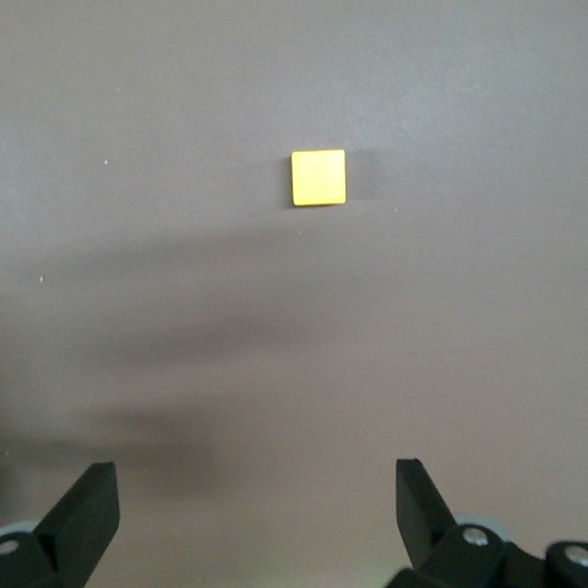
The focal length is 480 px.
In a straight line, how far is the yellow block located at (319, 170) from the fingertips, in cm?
35.1 centimetres
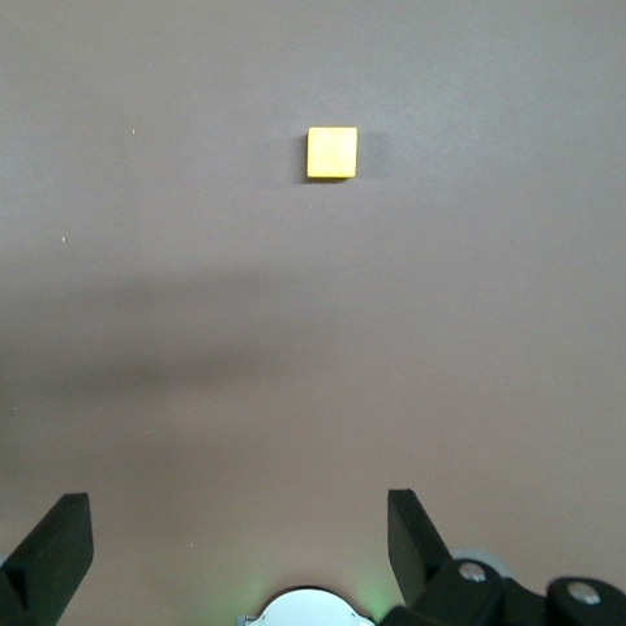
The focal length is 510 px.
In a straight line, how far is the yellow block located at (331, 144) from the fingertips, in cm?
45.0 centimetres
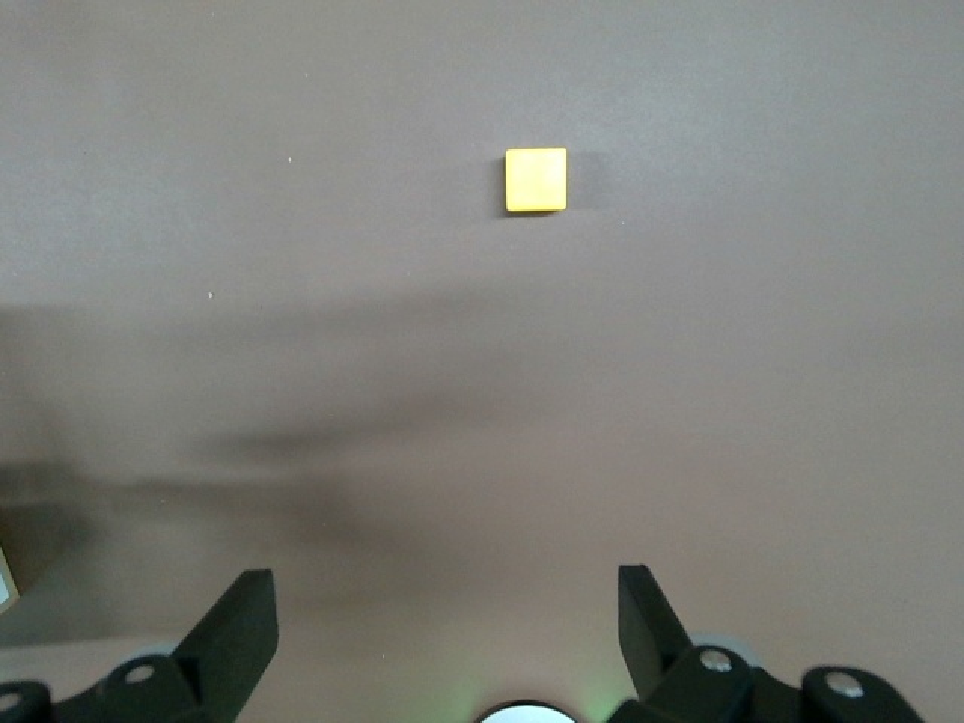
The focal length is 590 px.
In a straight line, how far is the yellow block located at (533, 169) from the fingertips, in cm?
40.3 centimetres
